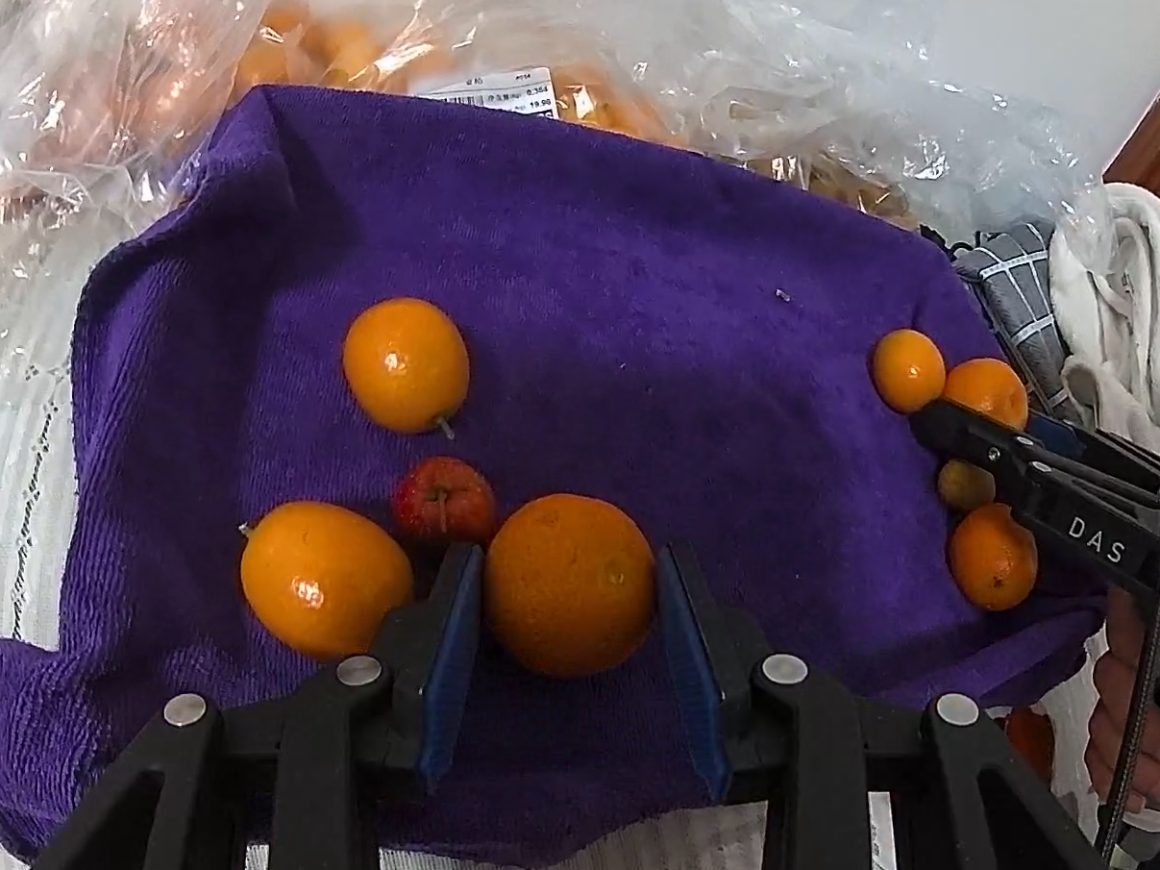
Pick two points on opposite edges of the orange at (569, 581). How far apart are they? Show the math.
Physical size ~ 3.7 cm
Edges: (569, 494), (569, 678)
Apparent size = 678 - 494 = 184 px
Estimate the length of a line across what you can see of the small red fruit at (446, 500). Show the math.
Physical size ~ 2.3 cm
Edges: (392, 500), (495, 500)
Apparent size = 495 - 392 = 103 px
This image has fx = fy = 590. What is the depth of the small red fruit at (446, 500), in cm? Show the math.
Depth = focal length * physical size / apparent size = 590 * 2.3 / 103 = 13.2 cm
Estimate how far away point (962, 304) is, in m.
0.248
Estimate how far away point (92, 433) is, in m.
0.092
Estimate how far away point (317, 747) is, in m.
0.060
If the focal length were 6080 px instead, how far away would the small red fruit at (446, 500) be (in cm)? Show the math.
Depth = focal length * physical size / apparent size = 6080 * 2.3 / 103 = 135.8 cm
